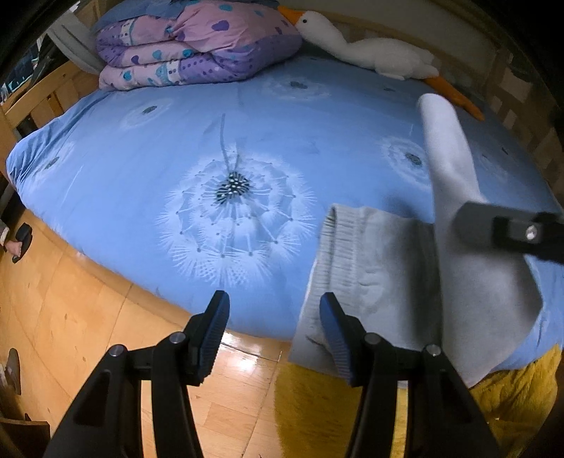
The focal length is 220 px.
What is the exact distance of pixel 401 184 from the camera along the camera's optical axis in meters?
0.265

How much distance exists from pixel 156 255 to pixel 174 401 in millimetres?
180

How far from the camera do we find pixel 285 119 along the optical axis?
33.6 centimetres

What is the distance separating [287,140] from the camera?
30.1 cm

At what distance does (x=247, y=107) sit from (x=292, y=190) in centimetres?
24.1

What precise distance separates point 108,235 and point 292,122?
0.330m

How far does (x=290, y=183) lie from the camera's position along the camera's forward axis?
9.96 inches

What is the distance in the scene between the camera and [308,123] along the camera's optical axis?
33.0cm

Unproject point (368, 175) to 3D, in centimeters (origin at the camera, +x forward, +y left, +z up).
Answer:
(26.9, -13.3, 9.1)

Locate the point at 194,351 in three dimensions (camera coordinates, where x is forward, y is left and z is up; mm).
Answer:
(71, 29, -42)

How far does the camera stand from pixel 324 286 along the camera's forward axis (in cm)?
17.3

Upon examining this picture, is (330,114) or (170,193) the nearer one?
(170,193)

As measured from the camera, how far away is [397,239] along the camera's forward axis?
0.606 ft

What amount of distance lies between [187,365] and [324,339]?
0.103 m

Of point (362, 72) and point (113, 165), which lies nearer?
point (113, 165)

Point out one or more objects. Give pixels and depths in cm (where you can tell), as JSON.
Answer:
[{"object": "folded purple quilt", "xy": [190, 45]}, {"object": "yellow rug", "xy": [317, 405]}, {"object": "blue dandelion-print bedsheet", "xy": [211, 141], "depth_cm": 29.9}, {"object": "pant leg", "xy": [451, 147]}, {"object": "white goose plush", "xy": [370, 53]}]

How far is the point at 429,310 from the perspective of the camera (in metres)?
0.145

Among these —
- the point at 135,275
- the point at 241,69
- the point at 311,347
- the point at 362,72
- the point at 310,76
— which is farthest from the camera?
the point at 362,72
